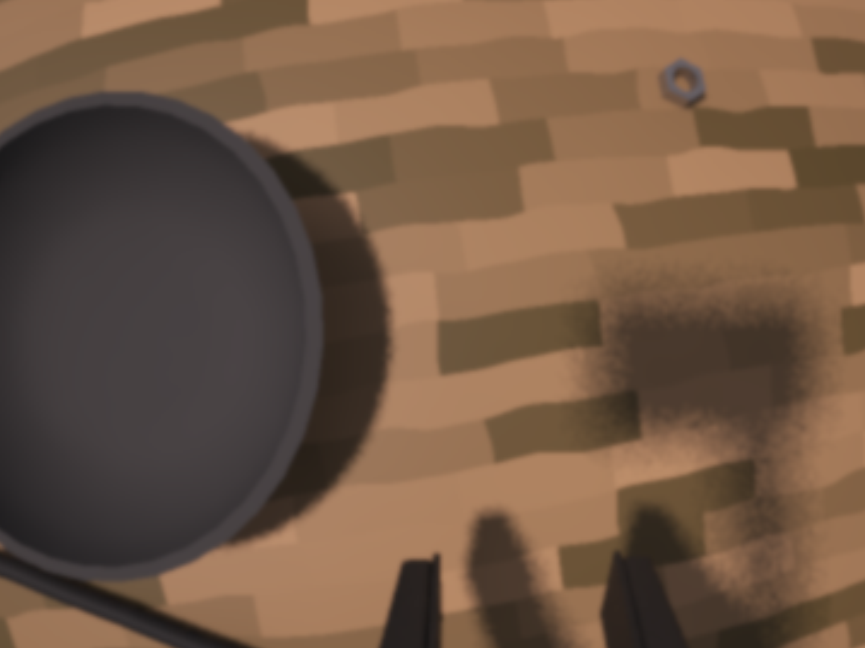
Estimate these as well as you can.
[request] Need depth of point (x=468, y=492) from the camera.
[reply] Maybe 0.142 meters.
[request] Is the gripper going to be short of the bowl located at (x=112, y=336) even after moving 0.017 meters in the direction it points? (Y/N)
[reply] Y
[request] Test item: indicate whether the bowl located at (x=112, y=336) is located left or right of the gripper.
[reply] Left, no doubt.
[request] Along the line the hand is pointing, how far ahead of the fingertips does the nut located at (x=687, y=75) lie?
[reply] Close to 0.083 meters.
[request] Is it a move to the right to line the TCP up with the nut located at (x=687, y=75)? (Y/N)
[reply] Y
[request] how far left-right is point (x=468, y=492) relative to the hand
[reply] Best guess: 0.010 meters to the left.
